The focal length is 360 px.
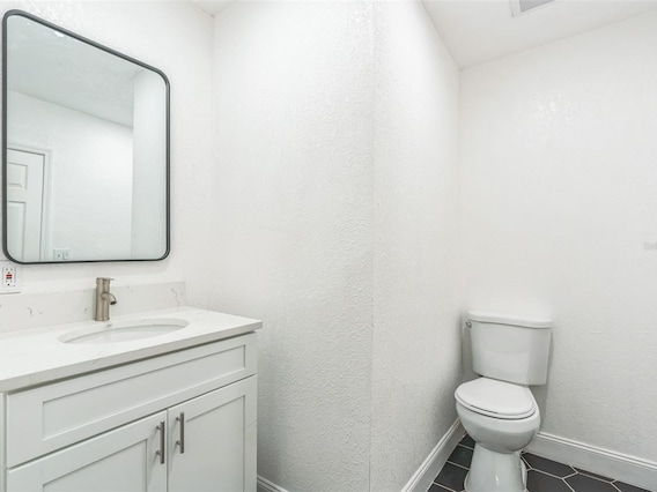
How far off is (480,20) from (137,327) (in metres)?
2.23

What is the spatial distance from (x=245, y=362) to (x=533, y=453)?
1857 mm

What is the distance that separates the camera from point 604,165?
199 cm

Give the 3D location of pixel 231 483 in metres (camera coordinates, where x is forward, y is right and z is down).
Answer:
(1.29, -0.35, 0.86)

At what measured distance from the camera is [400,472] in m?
1.53

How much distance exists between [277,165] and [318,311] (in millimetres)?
667

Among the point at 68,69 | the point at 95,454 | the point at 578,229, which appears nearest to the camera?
the point at 95,454

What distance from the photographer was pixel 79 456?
883 mm

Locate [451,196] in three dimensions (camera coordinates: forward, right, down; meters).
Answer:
(2.25, 0.75, -0.30)

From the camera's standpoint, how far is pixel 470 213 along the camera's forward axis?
2.39 m

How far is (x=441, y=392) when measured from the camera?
80.1 inches

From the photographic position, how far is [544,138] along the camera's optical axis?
2.15 m

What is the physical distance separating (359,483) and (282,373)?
0.50 meters

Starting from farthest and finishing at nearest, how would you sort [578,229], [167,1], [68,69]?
[578,229], [167,1], [68,69]

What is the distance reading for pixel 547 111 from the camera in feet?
7.01

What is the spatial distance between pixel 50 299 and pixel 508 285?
2.33 metres

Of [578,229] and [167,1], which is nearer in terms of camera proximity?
[167,1]

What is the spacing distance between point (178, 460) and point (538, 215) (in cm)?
217

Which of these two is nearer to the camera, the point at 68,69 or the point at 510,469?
the point at 68,69

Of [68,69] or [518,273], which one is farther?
[518,273]

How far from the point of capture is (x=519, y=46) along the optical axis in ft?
7.11

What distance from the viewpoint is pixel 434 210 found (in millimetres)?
1947

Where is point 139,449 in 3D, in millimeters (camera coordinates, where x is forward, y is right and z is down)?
(1014, -545, 587)
